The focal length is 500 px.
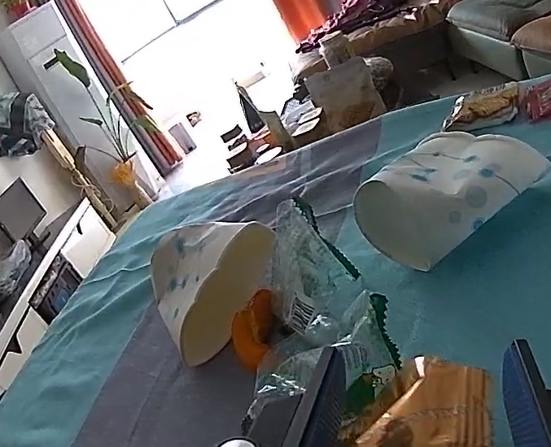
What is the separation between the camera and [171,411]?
0.880 feet

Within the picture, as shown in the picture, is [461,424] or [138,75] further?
[138,75]

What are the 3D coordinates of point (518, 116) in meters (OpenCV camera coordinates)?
(0.164, -0.076, 0.310)

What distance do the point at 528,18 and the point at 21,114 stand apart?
2.985 meters

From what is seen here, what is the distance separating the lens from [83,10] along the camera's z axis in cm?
345.0

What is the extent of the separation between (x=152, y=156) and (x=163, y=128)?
0.816 ft

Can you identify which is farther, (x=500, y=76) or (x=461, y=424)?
(x=500, y=76)

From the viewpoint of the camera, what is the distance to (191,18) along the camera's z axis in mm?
3902

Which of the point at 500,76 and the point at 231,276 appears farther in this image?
the point at 500,76

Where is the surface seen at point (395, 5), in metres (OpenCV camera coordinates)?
(0.628, -1.271, 2.642)

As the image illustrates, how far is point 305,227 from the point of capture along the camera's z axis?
0.848 ft

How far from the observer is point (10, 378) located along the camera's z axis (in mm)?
1805

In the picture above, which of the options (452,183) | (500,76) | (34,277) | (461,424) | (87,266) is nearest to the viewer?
(461,424)

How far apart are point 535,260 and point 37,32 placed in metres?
3.775

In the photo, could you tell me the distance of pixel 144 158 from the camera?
3.713 m

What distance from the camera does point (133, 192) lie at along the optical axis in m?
3.453

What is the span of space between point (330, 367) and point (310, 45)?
283.9 cm

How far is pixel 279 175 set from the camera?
0.456 metres

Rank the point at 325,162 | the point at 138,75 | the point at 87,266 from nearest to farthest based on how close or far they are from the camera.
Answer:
1. the point at 325,162
2. the point at 87,266
3. the point at 138,75

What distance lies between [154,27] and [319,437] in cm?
430.3

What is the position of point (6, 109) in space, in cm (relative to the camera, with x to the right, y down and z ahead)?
(-185.0, -73.4, 293.2)

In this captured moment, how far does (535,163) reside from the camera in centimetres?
21.7

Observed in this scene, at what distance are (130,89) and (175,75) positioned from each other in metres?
0.632
